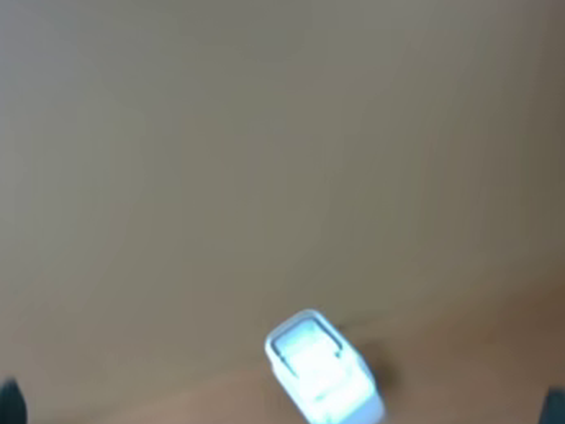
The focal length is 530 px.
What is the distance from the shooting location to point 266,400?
73.3 centimetres

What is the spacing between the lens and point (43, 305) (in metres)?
0.787

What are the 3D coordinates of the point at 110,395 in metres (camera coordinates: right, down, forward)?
(-0.281, 0.299, 0.859)

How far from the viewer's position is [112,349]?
819mm

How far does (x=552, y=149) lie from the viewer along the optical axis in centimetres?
67.0

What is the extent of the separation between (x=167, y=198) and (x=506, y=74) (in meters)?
0.451

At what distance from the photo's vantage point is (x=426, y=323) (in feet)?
2.371

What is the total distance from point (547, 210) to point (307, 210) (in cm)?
32.1

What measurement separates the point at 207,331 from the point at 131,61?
402 mm

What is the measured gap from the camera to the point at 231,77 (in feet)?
2.098

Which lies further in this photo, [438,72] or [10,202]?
[10,202]

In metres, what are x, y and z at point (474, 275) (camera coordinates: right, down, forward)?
(0.272, 0.091, 0.752)

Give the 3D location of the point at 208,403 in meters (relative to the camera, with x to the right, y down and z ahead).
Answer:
(-0.110, 0.286, 0.788)

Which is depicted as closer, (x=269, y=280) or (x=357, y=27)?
(x=357, y=27)

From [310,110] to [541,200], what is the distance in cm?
33.0

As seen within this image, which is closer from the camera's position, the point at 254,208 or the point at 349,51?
the point at 349,51

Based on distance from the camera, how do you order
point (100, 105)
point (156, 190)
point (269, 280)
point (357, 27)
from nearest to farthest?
1. point (357, 27)
2. point (100, 105)
3. point (156, 190)
4. point (269, 280)

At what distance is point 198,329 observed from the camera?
799 millimetres

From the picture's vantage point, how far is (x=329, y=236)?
2.391 ft

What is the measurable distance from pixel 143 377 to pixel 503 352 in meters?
0.540

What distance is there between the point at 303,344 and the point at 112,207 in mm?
314

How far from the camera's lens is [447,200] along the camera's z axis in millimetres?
703

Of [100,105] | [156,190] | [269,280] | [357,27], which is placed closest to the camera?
[357,27]
